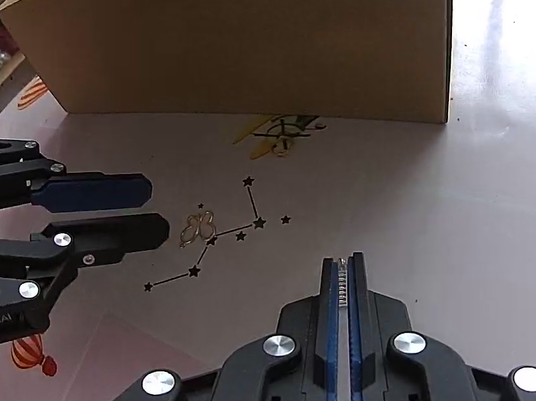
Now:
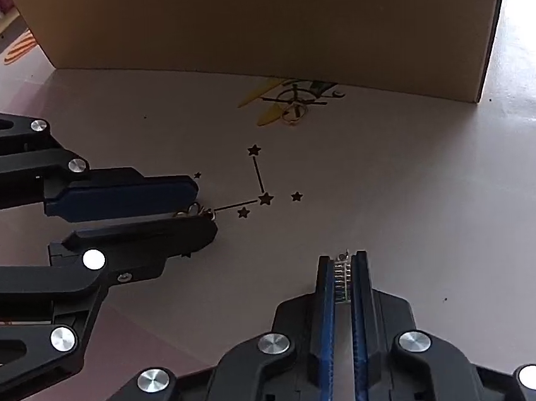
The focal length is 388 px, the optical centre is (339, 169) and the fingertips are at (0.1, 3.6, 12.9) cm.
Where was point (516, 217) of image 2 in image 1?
[483, 225]
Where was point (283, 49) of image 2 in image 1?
[268, 89]
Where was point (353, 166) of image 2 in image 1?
[334, 190]
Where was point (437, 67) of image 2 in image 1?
[403, 94]
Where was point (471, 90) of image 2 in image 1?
[438, 112]
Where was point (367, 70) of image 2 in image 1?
[343, 102]
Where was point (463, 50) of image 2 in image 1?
[423, 76]
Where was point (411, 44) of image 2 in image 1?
[377, 76]
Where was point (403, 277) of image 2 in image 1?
[383, 284]
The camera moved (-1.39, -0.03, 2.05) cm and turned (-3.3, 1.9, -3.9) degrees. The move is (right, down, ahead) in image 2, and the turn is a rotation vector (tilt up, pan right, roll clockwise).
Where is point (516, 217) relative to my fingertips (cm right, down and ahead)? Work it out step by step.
In image 1: (483, 225)
Lens distortion: too large to triangulate
Depth by eye ≈ 13.5 cm
Right of the camera ≈ 6.7 cm
Down from the camera ≈ 1.8 cm
From the fingertips = (right, down, depth) − fingertips = (6.7, 1.8, 13.5) − (0.1, 3.6, 12.9) = (6.6, -1.8, 0.6) cm
Would the fingertips close on that exact spot? no
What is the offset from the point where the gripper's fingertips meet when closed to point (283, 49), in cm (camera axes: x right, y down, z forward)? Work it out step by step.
In image 1: (268, 89)
Lens distortion: small
Without the rotation = (268, 89) rotated by (3.3, -1.9, 3.9) degrees = (260, 60)
Disparity in x = 260 − 283 = -23 px
Pixels from centre = 260 − 339 = -79 px
Depth = (focal length × move right − pixels from centre × move ahead) / disparity = (388 × (-1.39) − (-79) × 2.05) / (-23) = (-539.32 − (-161.95)) / (-23) = -377.37 / (-23) = 16.4 cm
Right of the camera ≈ -2.5 cm
Down from the camera ≈ -5.3 cm
From the fingertips = (right, down, depth) − fingertips = (-2.5, -5.3, 16.4) − (0.1, 3.6, 12.9) = (-2.6, -8.9, 3.5) cm
Would the fingertips close on that exact spot? no
